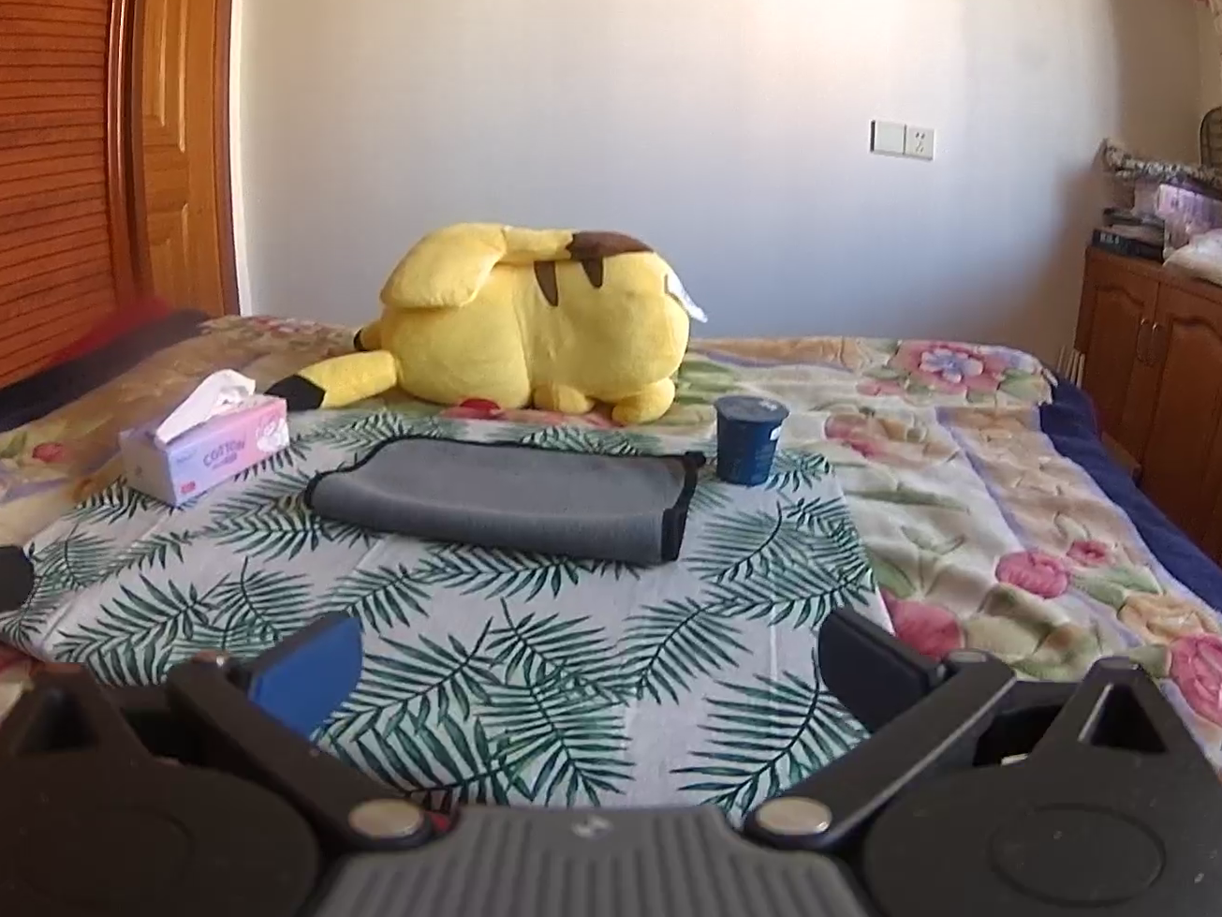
the blue cup at [748, 423] measured width:
2in
the blue cup at [748, 423] major axis length:
3in
camera-to-yellow plush toy at [561, 321] distance:
32in
